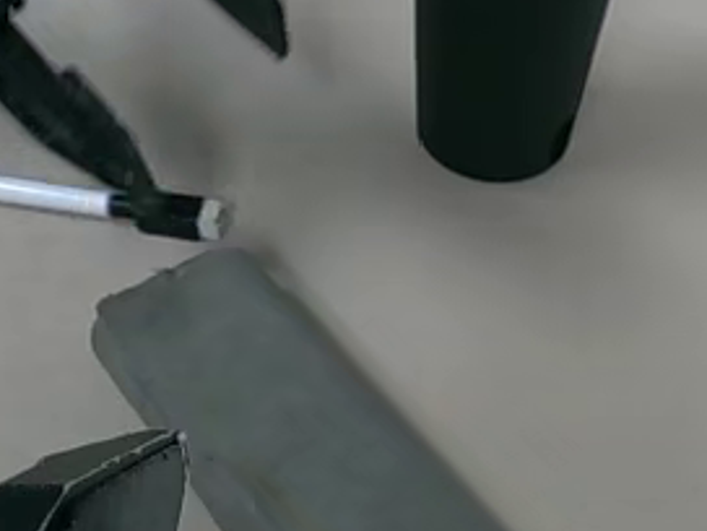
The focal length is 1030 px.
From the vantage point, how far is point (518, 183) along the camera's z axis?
37.8cm

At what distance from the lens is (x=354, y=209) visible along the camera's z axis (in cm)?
36.9

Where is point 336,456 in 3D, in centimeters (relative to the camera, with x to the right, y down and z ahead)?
(-0.4, 5.2, 27.6)

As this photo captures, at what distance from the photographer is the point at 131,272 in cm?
35.3

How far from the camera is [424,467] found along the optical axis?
275 millimetres

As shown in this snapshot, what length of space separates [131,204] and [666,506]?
0.667 feet

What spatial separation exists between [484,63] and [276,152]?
8.8cm

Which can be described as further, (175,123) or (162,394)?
(175,123)

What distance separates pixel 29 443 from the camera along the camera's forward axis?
0.307 metres

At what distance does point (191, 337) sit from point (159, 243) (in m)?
0.067

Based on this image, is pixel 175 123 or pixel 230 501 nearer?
pixel 230 501

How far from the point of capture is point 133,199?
360 millimetres

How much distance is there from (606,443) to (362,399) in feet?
0.253

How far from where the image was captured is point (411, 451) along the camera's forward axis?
0.279 m

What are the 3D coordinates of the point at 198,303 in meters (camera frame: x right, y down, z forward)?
(-0.046, 0.012, 0.311)

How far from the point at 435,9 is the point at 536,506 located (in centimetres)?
16.2

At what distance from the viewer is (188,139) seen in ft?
1.285

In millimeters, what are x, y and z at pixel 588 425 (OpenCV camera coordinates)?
(72, 49, 309)

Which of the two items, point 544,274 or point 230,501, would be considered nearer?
point 230,501

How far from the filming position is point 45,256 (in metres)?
0.356

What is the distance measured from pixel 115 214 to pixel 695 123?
0.223 m
